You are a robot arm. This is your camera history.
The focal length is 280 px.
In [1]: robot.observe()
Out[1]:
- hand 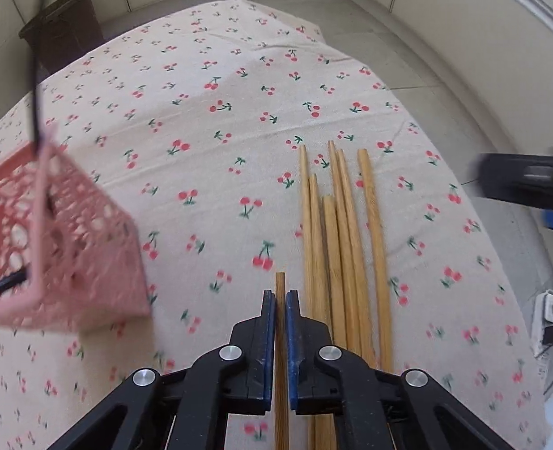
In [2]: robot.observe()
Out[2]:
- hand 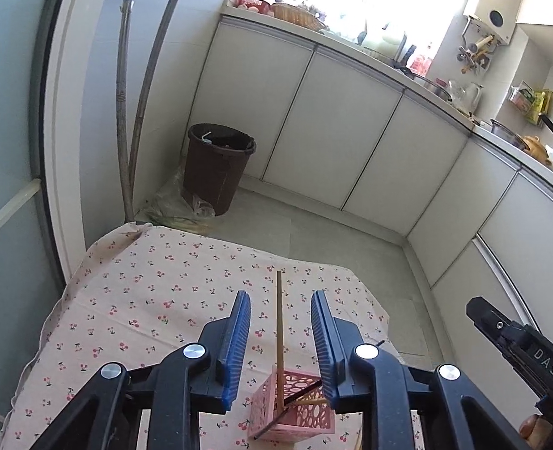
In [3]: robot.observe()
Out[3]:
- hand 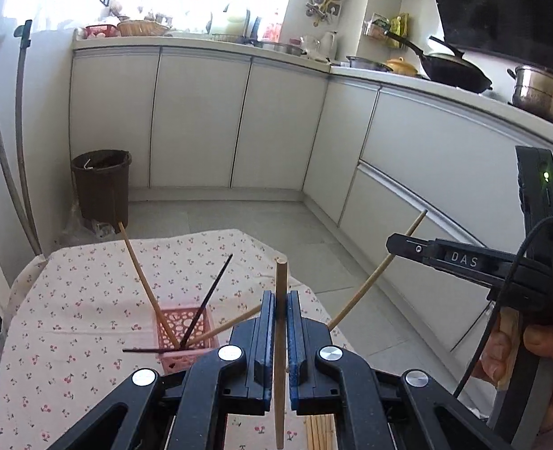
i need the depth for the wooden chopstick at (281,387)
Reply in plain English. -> The distance from the camera to the wooden chopstick at (281,387) comes out to 11.7 centimeters.
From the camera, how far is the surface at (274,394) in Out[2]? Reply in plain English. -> The range from the camera to the surface at (274,394) in Out[2] is 25.0 centimeters.
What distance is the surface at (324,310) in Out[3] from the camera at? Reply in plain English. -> Along the camera's viewing axis, the surface at (324,310) in Out[3] is 51.3 centimeters out.
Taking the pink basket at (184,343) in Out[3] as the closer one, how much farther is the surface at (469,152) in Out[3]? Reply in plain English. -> Behind the pink basket at (184,343) in Out[3], at a greater camera distance, sits the surface at (469,152) in Out[3], by 27.5 centimeters.
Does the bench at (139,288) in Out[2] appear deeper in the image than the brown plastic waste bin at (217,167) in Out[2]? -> nope
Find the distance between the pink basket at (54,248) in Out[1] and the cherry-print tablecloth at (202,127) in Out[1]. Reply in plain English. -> The distance separating the pink basket at (54,248) in Out[1] and the cherry-print tablecloth at (202,127) in Out[1] is roughly 15.0 centimeters.
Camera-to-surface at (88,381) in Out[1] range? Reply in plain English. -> From the lens, the surface at (88,381) in Out[1] is about 13.1 centimeters away.
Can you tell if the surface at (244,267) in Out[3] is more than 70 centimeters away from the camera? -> nope
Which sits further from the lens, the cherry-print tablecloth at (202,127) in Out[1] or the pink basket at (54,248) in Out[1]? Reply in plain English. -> Of the pink basket at (54,248) in Out[1] and the cherry-print tablecloth at (202,127) in Out[1], the camera is farther from the cherry-print tablecloth.
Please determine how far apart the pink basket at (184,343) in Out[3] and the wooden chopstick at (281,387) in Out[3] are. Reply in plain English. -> The Euclidean distance from the pink basket at (184,343) in Out[3] to the wooden chopstick at (281,387) in Out[3] measures 26.4 centimeters.
